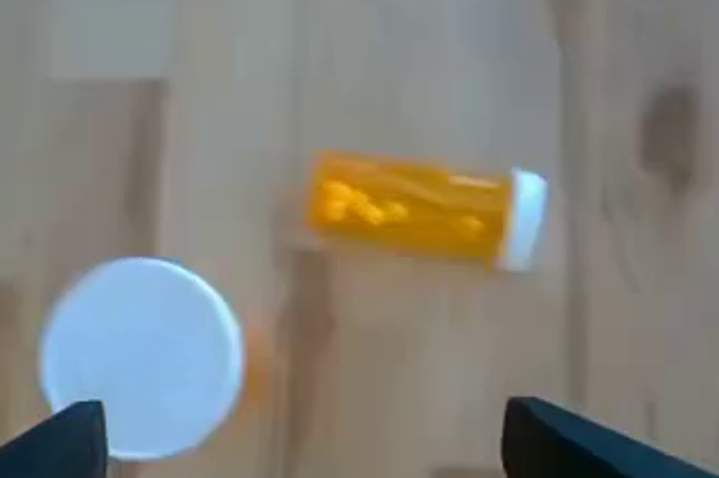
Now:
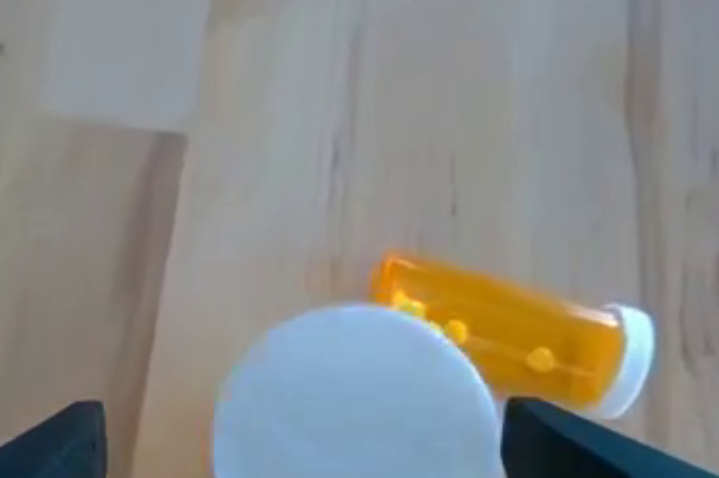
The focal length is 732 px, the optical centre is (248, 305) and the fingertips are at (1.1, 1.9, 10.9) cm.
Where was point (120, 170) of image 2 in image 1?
[118, 115]
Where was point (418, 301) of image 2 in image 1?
[353, 190]
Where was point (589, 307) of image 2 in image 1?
[491, 176]
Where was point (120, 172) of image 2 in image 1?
[119, 117]
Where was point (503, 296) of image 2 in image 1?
[420, 177]
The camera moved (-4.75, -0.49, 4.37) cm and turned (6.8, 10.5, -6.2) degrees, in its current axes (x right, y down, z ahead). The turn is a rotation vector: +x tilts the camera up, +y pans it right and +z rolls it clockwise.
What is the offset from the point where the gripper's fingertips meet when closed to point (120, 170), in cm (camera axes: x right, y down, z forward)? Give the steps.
In image 1: (118, 115)
Lens distortion: small
With the camera's turn undone = (118, 115) rotated by (-6.8, -10.5, 6.2) degrees = (-4, 178)
Shift in x = -4 - 120 = -124 px
Pixels from centre = -4 - 248 = -252 px
Depth = (focal length * move right - pixels from centre * move ahead) / shift = (732 * (-4.75) - (-252) * 4.37) / (-124) = (-3477 - (-1101.24)) / (-124) = -2375.76 / (-124) = 19.2 cm
Right of the camera = (x - centre x) * depth / focal length = (120 - 248) * 19.2 / 732 = -3.4 cm
Down from the camera = (y - centre y) * depth / focal length = (170 - 305) * 19.2 / 732 = -3.5 cm
From the fingertips = (right, down, depth) - fingertips = (-3.4, -3.5, 19.2) - (1.1, 1.9, 10.9) = (-4.5, -5.4, 8.3) cm
Is that point where the fingertips would close? no
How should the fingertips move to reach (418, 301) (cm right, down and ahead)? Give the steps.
In image 1: (353, 190)
Lens distortion: small
With the camera's turn undone = (353, 190) rotated by (-6.8, -10.5, 6.2) degrees = (225, 283)
Shift in x = 225 - 418 = -193 px
Pixels from centre = 225 - 248 = -23 px
Depth = (focal length * move right - pixels from centre * move ahead) / shift = (732 * (-4.75) - (-23) * 4.37) / (-193) = (-3477 - (-100.51)) / (-193) = -3376.49 / (-193) = 17.5 cm
Right of the camera = (x - centre x) * depth / focal length = (418 - 248) * 17.5 / 732 = 4.1 cm
Down from the camera = (y - centre y) * depth / focal length = (301 - 305) * 17.5 / 732 = -0.1 cm
From the fingertips = (right, down, depth) - fingertips = (4.1, -0.1, 17.5) - (1.1, 1.9, 10.9) = (3.0, -2.0, 6.6) cm
Is that point where the fingertips would close? no
